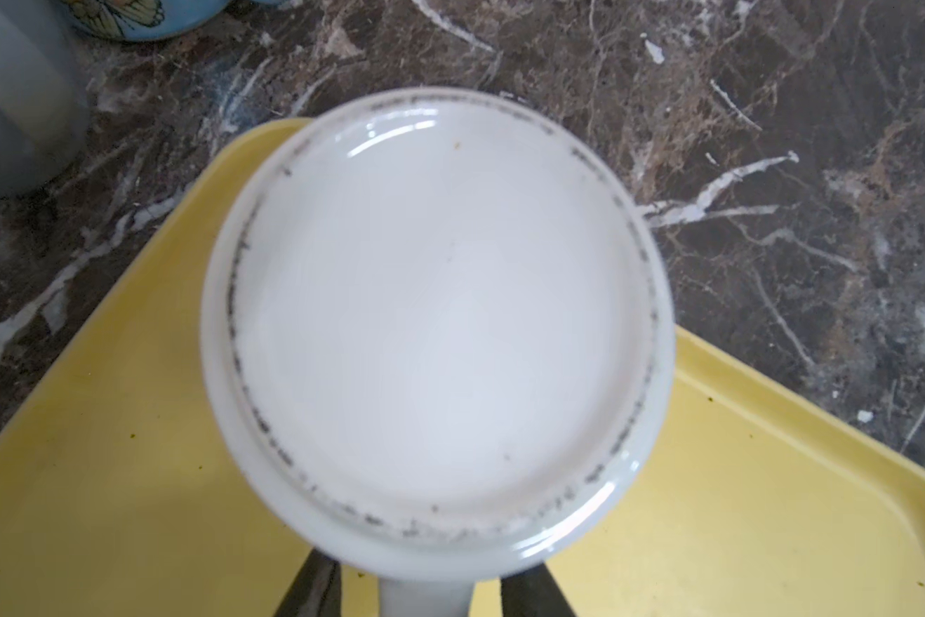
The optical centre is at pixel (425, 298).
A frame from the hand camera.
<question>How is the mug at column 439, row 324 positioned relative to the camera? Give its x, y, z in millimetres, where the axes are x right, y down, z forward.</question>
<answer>(3, 3, 76)</answer>
